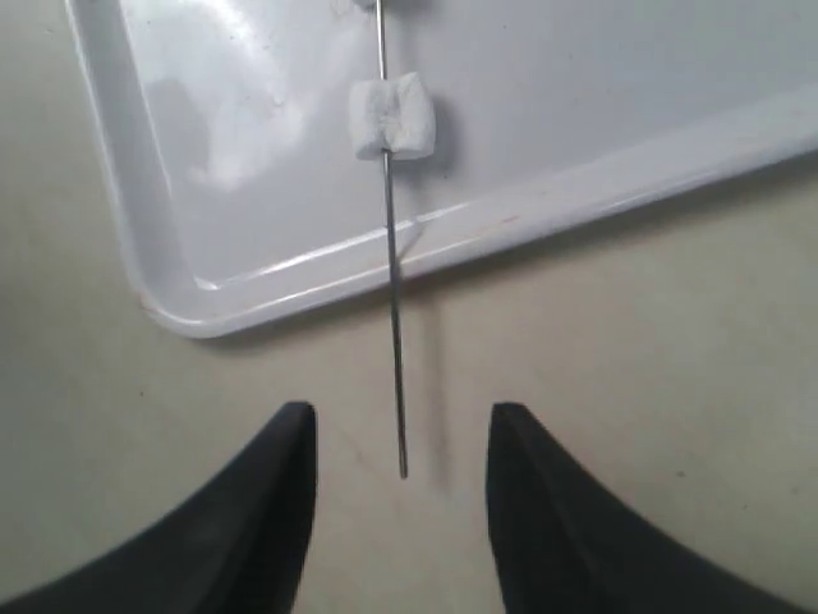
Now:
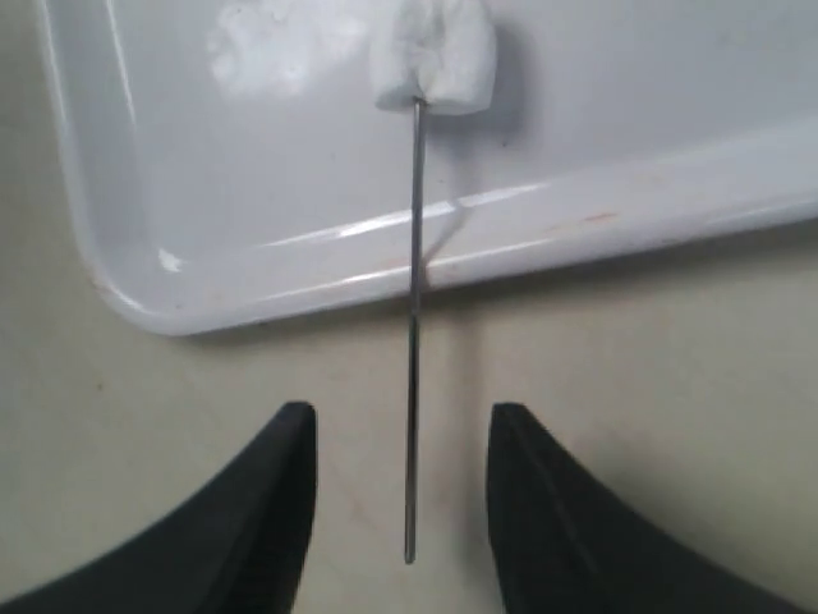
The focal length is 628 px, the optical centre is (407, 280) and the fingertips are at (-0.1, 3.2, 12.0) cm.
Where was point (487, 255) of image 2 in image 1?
[442, 251]
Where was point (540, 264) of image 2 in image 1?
[477, 252]
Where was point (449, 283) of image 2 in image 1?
[417, 273]
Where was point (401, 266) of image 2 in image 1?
[382, 265]
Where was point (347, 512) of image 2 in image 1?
[351, 460]
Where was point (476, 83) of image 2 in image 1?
[423, 137]
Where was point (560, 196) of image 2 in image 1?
[486, 207]
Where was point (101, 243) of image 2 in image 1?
[148, 274]
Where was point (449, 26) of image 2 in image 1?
[402, 101]
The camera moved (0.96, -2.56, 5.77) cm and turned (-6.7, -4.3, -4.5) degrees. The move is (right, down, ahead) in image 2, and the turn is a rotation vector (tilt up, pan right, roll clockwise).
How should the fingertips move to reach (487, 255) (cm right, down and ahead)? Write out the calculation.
Match in image 1: (442, 251)
Lens distortion: small
With the camera's turn undone = (442, 251) rotated by (6.7, 4.3, 4.5) degrees = (495, 181)
Disparity in y = 181 − 255 = -74 px
Pixels from centre = 181 − 280 = -99 px
Depth = (focal length × move down − pixels from centre × move ahead) / disparity = (628 × (-2.56) − (-99) × 5.77) / (-74) = (-1607.68 − (-571.23)) / (-74) = -1036.45 / (-74) = 14.0 cm
Right of the camera = (x − centre x) × depth / focal length = (487 − 407) × 14.0 / 628 = 1.8 cm
Down from the camera = (y − centre y) × depth / focal length = (255 − 280) × 14.0 / 628 = -0.6 cm
From the fingertips = (right, down, depth) − fingertips = (1.8, -0.6, 14.0) − (-0.1, 3.2, 12.0) = (1.9, -3.8, 2.0) cm
Between the fingers? no
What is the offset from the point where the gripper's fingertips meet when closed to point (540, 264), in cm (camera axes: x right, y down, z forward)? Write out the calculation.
Match in image 1: (477, 252)
Lens distortion: small
With the camera's turn undone = (477, 252) rotated by (6.7, 4.3, 4.5) degrees = (531, 185)
Disparity in y = 185 − 264 = -79 px
Pixels from centre = 185 − 280 = -95 px
Depth = (focal length × move down − pixels from centre × move ahead) / disparity = (628 × (-2.56) − (-95) × 5.77) / (-79) = (-1607.68 − (-548.15)) / (-79) = -1059.53 / (-79) = 13.4 cm
Right of the camera = (x − centre x) × depth / focal length = (540 − 407) × 13.4 / 628 = 2.8 cm
Down from the camera = (y − centre y) × depth / focal length = (264 − 280) × 13.4 / 628 = -0.3 cm
From the fingertips = (right, down, depth) − fingertips = (2.8, -0.3, 13.4) − (-0.1, 3.2, 12.0) = (2.9, -3.5, 1.4) cm
Between the fingers? no
